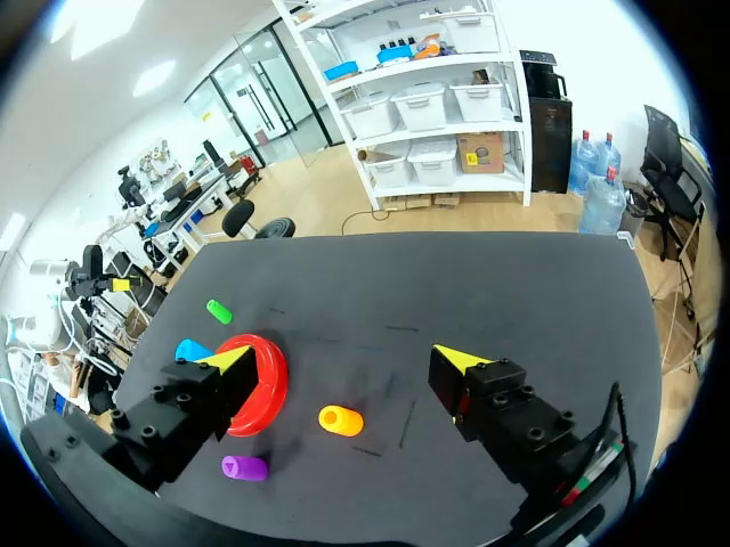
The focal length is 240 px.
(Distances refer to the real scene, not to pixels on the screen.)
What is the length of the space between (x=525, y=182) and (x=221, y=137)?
4577 millimetres

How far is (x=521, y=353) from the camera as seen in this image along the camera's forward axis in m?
0.211

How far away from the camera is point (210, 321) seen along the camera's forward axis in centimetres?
46.9

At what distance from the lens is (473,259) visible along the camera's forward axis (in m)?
0.327

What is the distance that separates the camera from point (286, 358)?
335 millimetres

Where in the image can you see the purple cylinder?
[245, 467]

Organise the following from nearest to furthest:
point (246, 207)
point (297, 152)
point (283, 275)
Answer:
point (283, 275) < point (246, 207) < point (297, 152)

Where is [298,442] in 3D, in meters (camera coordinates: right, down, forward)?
(-0.066, 0.221, 0.237)

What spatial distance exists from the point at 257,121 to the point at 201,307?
3.882m

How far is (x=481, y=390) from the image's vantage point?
2.42 inches

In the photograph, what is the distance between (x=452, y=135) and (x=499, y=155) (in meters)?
0.347

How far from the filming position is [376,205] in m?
1.726

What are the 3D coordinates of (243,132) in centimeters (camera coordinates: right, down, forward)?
(-181.2, -224.8, 331.8)

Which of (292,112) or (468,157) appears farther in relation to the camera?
(292,112)

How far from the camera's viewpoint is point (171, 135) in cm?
293.7

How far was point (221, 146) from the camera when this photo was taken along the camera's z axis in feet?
11.936

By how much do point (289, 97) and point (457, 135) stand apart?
2.813m

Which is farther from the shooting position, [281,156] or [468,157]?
[281,156]

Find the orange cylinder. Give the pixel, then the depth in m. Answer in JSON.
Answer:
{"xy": [339, 421], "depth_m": 0.199}
